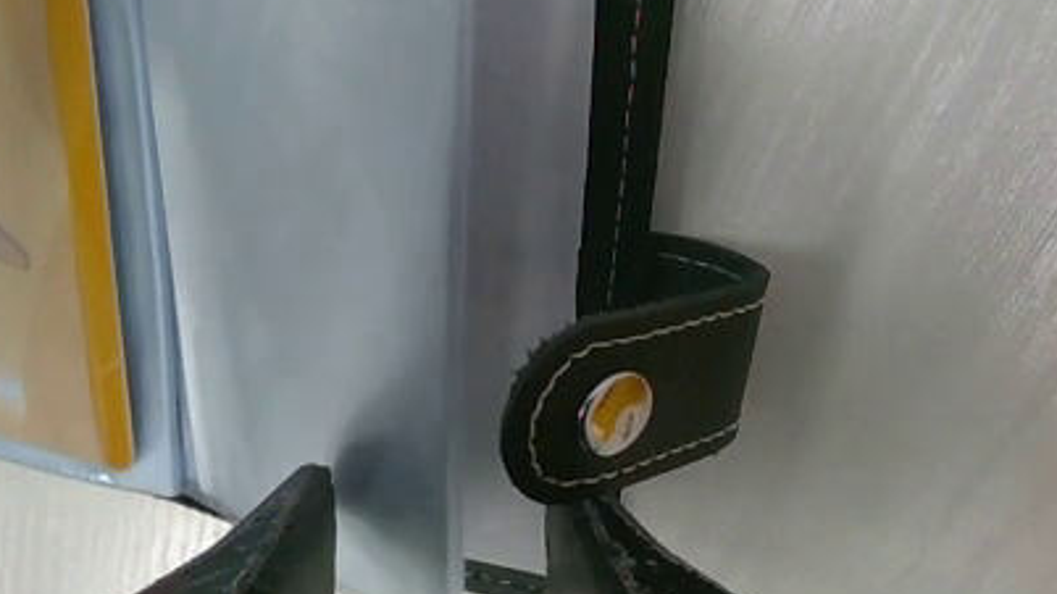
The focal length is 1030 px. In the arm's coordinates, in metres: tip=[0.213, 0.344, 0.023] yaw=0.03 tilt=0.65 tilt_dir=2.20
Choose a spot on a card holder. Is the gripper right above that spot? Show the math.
Card holder: pixel (377, 93)
Where the gripper would land: (442, 484)
Offset right in the picture ≈ -0.008 m
Offset up in the picture ≈ 0.055 m
Picture right, in the arm's axes = (cos(yaw), sin(yaw)) = (cos(0.03), sin(0.03)) = (1.000, 0.030)
Picture up, in the arm's axes = (-sin(yaw), cos(yaw)) = (-0.030, 1.000)
Move = offset right * picture right + offset up * picture up = -0.008 * (1.000, 0.030) + 0.055 * (-0.030, 1.000) = (-0.010, 0.055) m
New position = tip + move = (0.213, 0.344) + (-0.010, 0.055) = (0.203, 0.399) m
Distance to move = sqrt((-0.010)^2 + 0.055^2) = 0.056 m
Lined up (within 0.02 m)? 0.056 >= 0.02, so no
